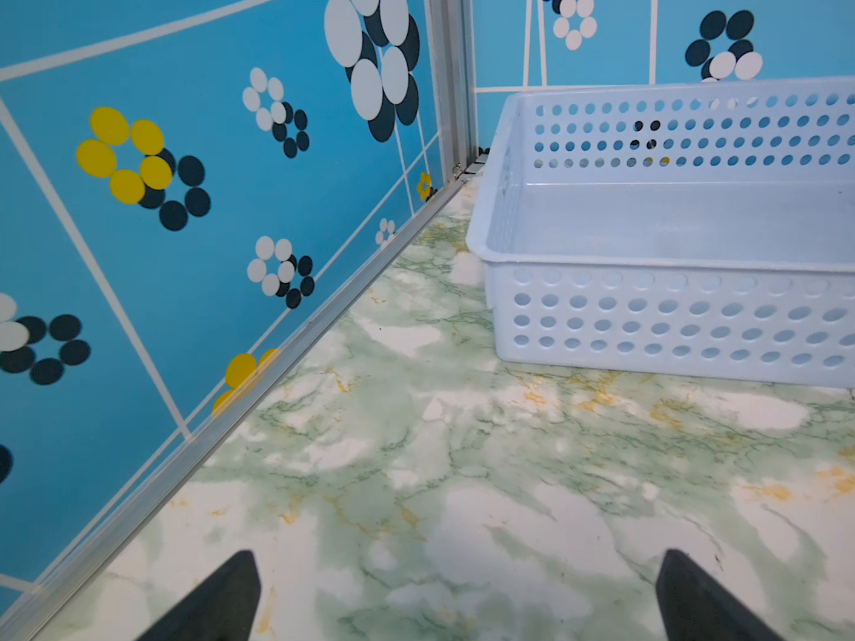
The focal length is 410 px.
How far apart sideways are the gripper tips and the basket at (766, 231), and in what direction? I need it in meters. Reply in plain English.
The sideways correction needed to align the end effector with the basket is 0.259 m right.
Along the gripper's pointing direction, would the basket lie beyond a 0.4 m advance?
No
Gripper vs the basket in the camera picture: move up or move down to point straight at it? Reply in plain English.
Judging by the wrist camera, the tool tip reaches alignment with the basket by moving up.
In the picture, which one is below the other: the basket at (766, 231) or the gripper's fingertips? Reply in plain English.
The gripper's fingertips appear below the basket at (766, 231) in the picture.
